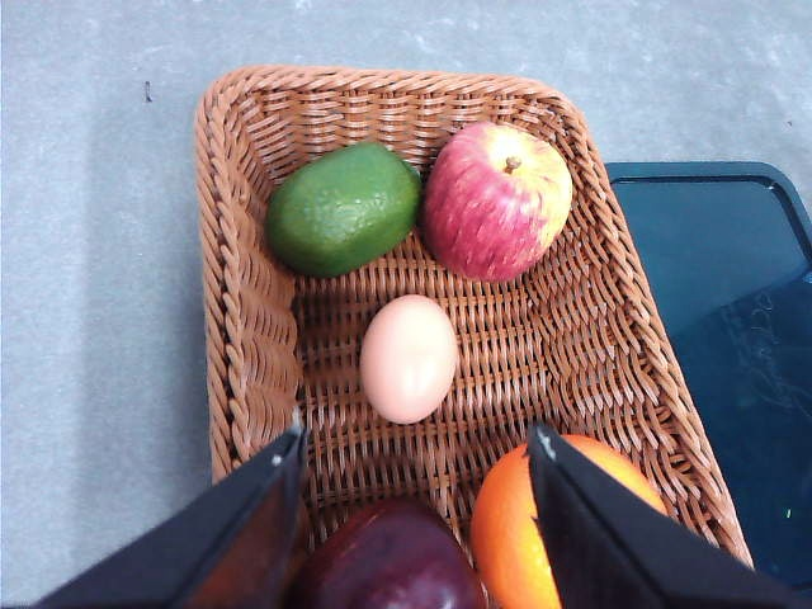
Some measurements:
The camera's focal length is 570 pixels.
Prompt: Give three numbers, x, y, z, in inches: the position of the small pinkish egg relative to the camera, with axes x right, y up, z backward.
Response: (-0.2, -0.7, -9.9)

